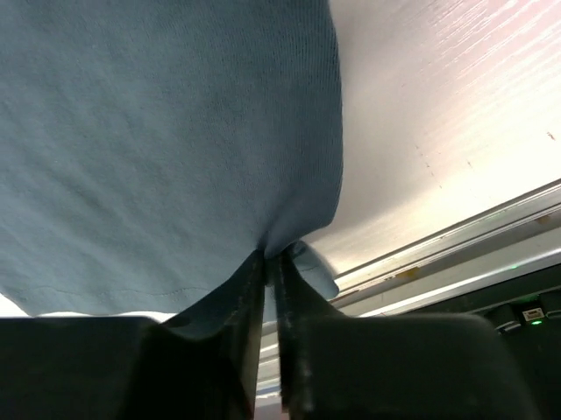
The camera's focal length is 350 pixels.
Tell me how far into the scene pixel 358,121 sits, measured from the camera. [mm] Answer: Approx. 104mm
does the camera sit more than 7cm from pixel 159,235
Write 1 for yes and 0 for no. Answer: 1
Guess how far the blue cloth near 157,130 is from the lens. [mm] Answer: Approx. 108mm
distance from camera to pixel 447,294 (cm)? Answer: Approx. 17.4cm
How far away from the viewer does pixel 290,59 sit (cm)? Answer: Approx. 8.9cm
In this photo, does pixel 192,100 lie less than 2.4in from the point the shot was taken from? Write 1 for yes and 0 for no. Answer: 0
